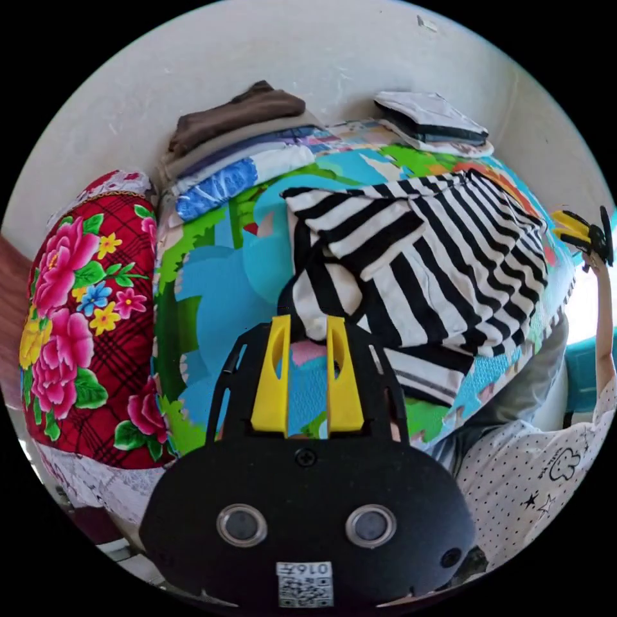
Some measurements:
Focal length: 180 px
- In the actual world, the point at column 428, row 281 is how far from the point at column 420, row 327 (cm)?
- Close to 9.2 centimetres.
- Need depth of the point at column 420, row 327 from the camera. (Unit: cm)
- Roughly 25.9 centimetres.
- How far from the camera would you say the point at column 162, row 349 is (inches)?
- The depth is 12.4 inches.
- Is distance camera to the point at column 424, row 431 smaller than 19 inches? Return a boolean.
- True
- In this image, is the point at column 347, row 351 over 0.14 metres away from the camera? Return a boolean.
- False
